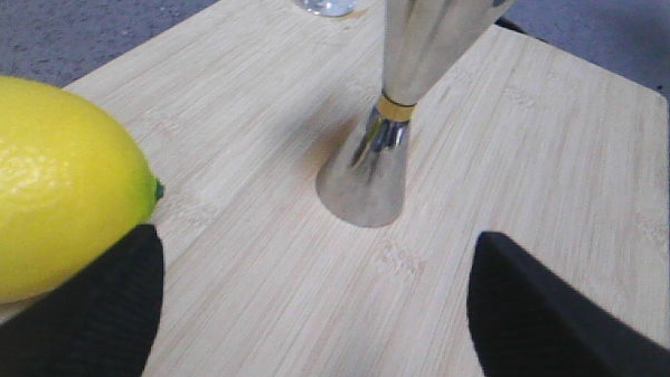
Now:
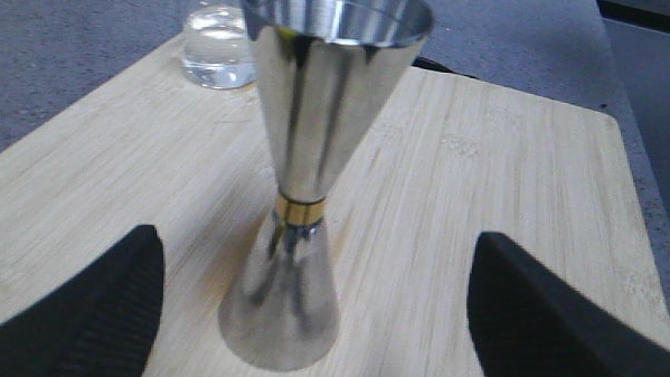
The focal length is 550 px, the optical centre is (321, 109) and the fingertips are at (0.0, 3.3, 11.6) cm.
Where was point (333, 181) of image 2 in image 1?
[425, 92]
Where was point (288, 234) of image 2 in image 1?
[382, 126]
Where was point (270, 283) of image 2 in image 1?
[363, 160]
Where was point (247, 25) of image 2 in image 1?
out of view
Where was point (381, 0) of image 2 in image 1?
out of view
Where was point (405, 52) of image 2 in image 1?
[502, 1]
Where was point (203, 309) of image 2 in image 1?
[304, 175]
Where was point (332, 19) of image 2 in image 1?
out of view
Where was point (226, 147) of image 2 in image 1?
[324, 63]
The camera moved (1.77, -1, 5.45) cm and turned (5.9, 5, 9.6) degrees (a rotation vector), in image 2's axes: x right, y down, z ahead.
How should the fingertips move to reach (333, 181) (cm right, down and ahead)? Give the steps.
In image 1: (425, 92)
Lens distortion: small
With the camera's turn undone = (425, 92) rotated by (-5.9, -5, -9.6) degrees = (377, 135)
Disparity in y = 135 − 181 = -46 px
Pixels from centre = 135 − 109 = 26 px
Depth = (focal length × move down − pixels from centre × move ahead) / disparity = (550 × (-1) − 26 × 5.45) / (-46) = (-550 − 141.7) / (-46) = -691.7 / (-46) = 15.0 cm
Right of the camera = (x − centre x) × depth / focal length = (333 − 321) × 15.0 / 550 = 0.3 cm
Down from the camera = (y − centre y) × depth / focal length = (181 − 109) × 15.0 / 550 = 2.0 cm
From the fingertips = (right, down, depth) − fingertips = (0.3, 2.0, 15.0) − (0.0, 3.3, 11.6) = (0.3, -1.3, 3.4) cm
Between the fingers? no
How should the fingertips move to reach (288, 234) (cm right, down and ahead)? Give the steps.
In image 1: (382, 126)
Lens distortion: small
With the camera's turn undone = (382, 126) rotated by (-5.9, -5, -9.6) degrees = (341, 176)
Disparity in y = 176 − 234 = -58 px
Pixels from centre = 176 − 109 = 67 px
Depth = (focal length × move down − pixels from centre × move ahead) / disparity = (550 × (-1) − 67 × 5.45) / (-58) = (-550 − 365.15) / (-58) = -915.15 / (-58) = 15.8 cm
Right of the camera = (x − centre x) × depth / focal length = (288 − 321) × 15.8 / 550 = -0.9 cm
Down from the camera = (y − centre y) × depth / focal length = (234 − 109) × 15.8 / 550 = 3.6 cm
From the fingertips = (right, down, depth) − fingertips = (-0.9, 3.6, 15.8) − (0.0, 3.3, 11.6) = (-0.9, 0.3, 4.2) cm
Between the fingers? no
